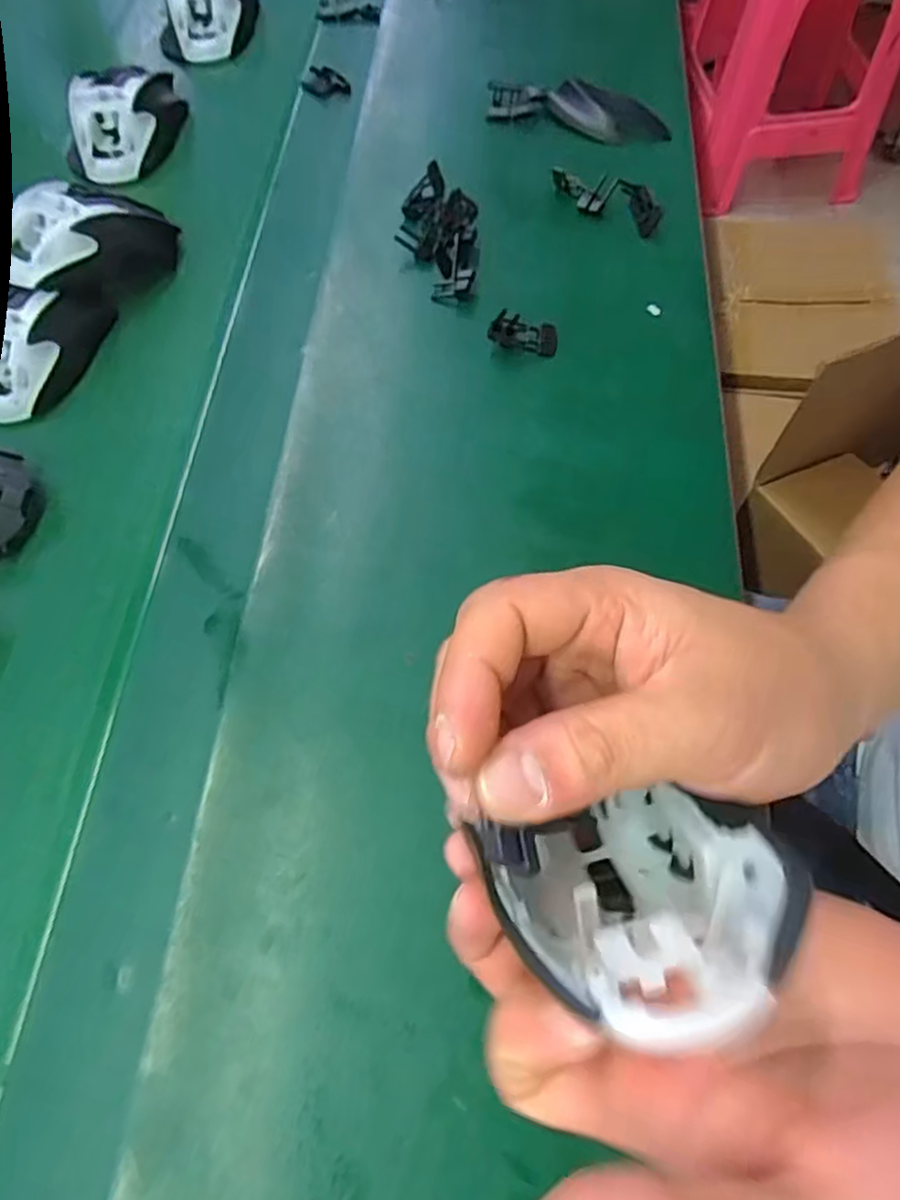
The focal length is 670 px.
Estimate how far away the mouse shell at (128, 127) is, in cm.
48.6
